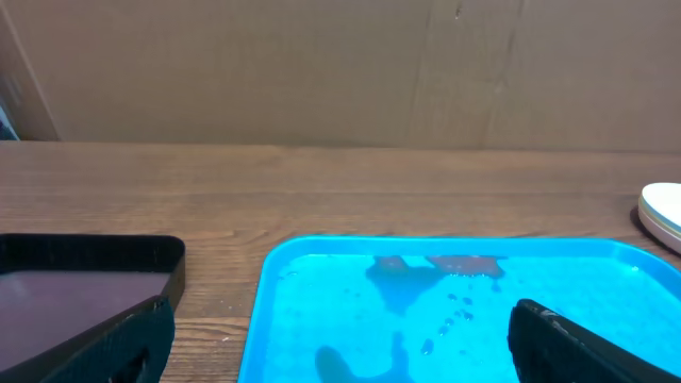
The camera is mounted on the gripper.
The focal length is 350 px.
### What's the lateral misalignment of the tray seen at (x=381, y=309) relative to the jaws in cm? No need to be exact. Just the number. Use signs: + is right.
+4

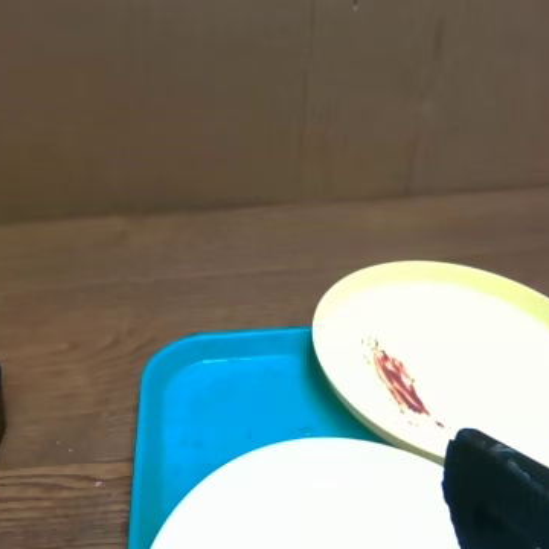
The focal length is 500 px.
### What's the lateral misalignment of the lime-green-rimmed plate seen at (x=452, y=351) relative to the jaws in cm? No need to be exact. Just the number. Count right as positive.
+17

